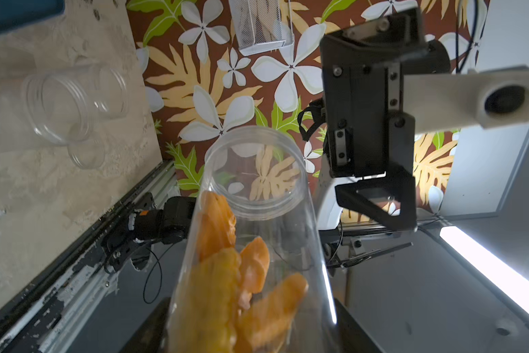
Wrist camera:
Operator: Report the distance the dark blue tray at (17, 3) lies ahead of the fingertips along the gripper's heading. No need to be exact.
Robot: 0.30 m
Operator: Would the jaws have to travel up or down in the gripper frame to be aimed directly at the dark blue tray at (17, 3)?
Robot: up
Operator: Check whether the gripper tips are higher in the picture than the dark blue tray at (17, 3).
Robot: no
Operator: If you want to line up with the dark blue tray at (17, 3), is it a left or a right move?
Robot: left
